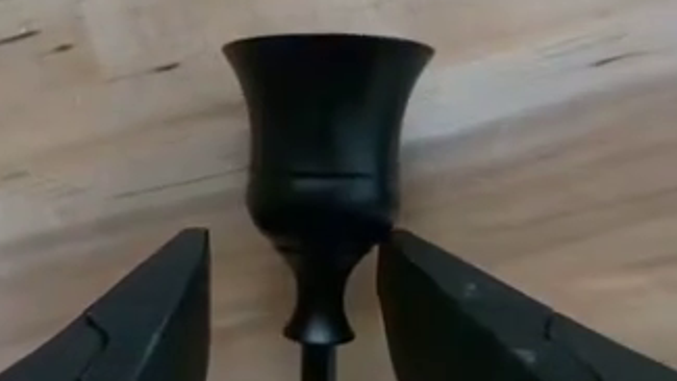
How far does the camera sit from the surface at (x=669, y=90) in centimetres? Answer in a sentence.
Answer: That's 13.2 centimeters.
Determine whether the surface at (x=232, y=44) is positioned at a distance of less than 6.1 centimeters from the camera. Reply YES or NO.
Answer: NO
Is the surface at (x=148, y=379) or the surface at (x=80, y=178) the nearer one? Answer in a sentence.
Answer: The surface at (x=148, y=379) is closest.
